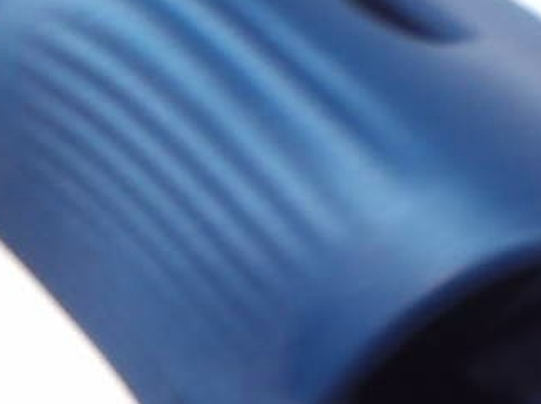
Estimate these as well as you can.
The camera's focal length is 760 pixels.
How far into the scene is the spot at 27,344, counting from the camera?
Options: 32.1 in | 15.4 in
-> 15.4 in
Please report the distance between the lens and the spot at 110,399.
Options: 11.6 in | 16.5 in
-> 11.6 in
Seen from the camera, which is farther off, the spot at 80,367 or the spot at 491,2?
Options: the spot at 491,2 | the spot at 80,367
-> the spot at 80,367
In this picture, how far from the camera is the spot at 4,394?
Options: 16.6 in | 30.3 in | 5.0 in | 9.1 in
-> 16.6 in
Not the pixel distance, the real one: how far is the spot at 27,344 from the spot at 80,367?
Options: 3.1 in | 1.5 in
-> 3.1 in
